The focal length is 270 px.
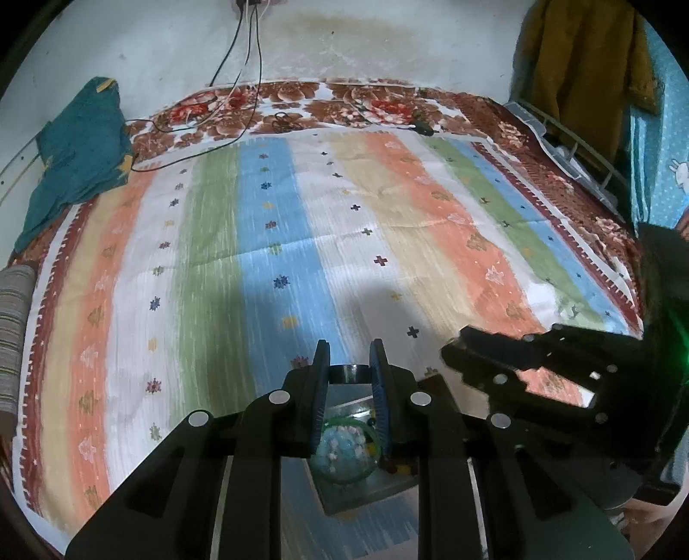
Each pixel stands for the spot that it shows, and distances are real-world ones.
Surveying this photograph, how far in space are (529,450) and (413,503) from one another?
21.8cm

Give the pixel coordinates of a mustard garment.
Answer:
(577, 64)

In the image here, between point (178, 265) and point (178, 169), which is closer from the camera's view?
point (178, 265)

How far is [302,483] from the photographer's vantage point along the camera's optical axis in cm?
20.0

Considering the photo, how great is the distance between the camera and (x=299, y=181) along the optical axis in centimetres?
47.4

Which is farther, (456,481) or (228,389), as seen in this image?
(228,389)

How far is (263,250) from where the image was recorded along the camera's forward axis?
36.8 cm

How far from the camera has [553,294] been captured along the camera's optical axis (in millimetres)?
374

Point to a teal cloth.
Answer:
(77, 155)

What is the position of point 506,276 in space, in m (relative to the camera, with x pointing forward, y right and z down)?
(0.392, 0.266, -0.013)

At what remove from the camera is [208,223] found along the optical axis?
38.9 centimetres

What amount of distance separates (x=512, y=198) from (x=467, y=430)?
687 mm

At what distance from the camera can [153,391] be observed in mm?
226

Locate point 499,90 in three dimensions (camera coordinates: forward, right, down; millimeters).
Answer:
(854, 715, -924)

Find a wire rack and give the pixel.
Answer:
(577,146)

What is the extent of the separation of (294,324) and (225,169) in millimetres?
395

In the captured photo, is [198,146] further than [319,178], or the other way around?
[198,146]

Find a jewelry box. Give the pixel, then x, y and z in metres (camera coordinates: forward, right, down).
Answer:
[344,499], at (0.194, -0.004, 0.209)

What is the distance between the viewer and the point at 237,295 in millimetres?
322

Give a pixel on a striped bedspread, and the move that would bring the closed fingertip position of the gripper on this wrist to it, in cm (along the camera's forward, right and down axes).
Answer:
(387, 241), offset (26.8, 5.9, -10.1)

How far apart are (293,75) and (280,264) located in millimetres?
787

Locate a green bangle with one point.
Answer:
(364, 427)

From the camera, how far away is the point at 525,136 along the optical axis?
80.8 cm
